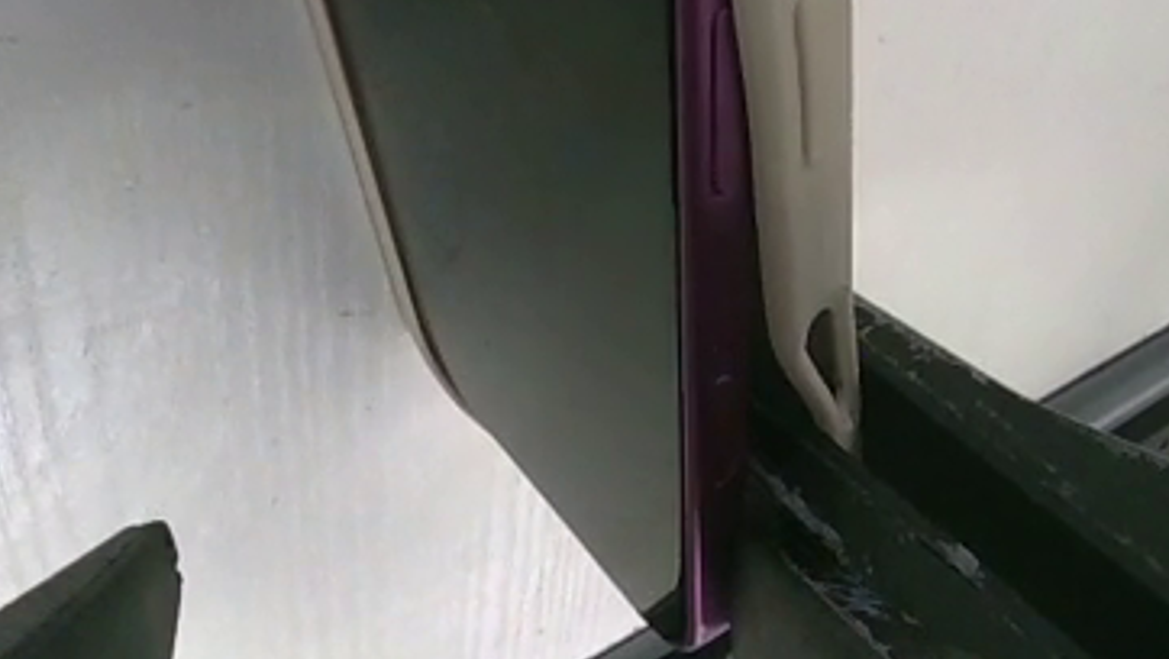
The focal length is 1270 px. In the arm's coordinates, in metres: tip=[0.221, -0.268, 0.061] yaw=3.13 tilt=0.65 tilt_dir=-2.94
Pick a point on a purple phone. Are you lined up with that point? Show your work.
Purple phone: at (718, 224)
Spot straight below the gripper: (221, 314)
Offset right in the picture ≈ 0.012 m
Offset up in the picture ≈ 0.054 m
Picture right, in the arm's axes = (cos(yaw), sin(yaw)) = (cos(3.13), sin(3.13)) = (-1.000, 0.012)
Picture up, in the arm's axes = (-sin(yaw), cos(yaw)) = (-0.012, -1.000)
Move = offset right × picture right + offset up × picture up = 0.012 × (-1.000, 0.012) + 0.054 × (-0.012, -1.000) = (-0.013, -0.054) m
New position = tip + move = (0.221, -0.268) + (-0.013, -0.054) = (0.208, -0.322) m
Distance to move = √((-0.013)² + (-0.054)²) = 0.056 m
Lined up (within 0.02 m)? 0.056 ≥ 0.02, so no
